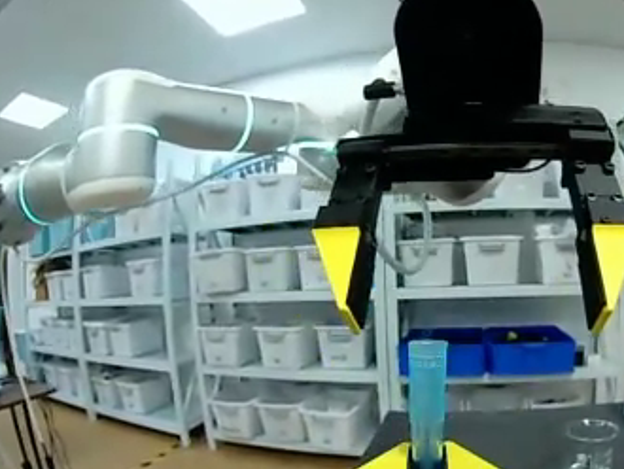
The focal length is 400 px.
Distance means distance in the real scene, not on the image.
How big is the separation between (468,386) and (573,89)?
1995 mm

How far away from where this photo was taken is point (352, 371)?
1.926 metres

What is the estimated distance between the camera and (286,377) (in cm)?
204.3

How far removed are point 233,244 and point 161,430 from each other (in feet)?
4.739

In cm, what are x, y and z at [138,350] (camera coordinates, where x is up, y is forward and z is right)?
(-76.9, 268.3, -132.8)

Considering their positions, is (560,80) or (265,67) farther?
(265,67)

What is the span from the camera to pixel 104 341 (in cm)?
269.8

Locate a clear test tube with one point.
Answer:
[428,398]

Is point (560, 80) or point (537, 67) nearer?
point (537, 67)

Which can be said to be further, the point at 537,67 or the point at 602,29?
the point at 602,29

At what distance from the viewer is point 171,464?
1.997 metres

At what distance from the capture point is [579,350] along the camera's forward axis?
1554mm

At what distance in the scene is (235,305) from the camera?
279.5 cm

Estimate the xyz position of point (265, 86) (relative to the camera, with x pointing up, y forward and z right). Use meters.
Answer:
(1.126, 2.912, -0.406)

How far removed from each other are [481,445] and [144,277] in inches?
95.65

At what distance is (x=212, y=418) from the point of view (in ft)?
7.396

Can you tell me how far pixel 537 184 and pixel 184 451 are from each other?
100.81 inches

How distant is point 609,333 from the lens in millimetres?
1667
